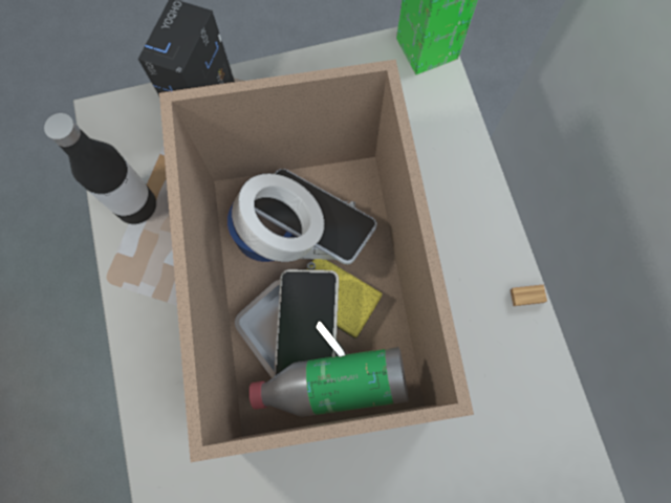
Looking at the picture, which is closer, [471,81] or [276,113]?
[276,113]

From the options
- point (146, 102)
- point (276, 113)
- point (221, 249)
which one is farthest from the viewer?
point (146, 102)

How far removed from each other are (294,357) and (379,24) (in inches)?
52.59

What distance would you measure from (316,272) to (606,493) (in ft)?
1.483

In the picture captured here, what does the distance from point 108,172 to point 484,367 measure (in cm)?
53.1

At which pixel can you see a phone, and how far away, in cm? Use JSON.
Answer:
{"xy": [304, 316], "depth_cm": 69.2}

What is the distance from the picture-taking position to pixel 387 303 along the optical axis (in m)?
0.763

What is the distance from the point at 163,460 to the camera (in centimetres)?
71.3

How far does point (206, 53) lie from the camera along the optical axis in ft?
2.394

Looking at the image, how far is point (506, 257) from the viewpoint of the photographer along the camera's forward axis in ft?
2.569

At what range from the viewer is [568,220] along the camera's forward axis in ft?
3.727

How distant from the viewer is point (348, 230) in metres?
0.728

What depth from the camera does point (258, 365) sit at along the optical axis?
74.2cm

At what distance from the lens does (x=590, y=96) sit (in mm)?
953

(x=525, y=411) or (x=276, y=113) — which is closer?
(x=276, y=113)

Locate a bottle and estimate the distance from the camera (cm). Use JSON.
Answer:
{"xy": [334, 384], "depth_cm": 60.5}

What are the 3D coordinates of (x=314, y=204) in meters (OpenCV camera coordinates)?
(-0.027, -0.059, 0.713)

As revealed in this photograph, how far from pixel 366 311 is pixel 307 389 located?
0.516 feet

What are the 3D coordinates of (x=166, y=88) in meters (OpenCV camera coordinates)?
(-0.222, -0.214, 0.738)

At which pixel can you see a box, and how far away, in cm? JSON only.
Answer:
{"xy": [185, 50], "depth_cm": 69.0}
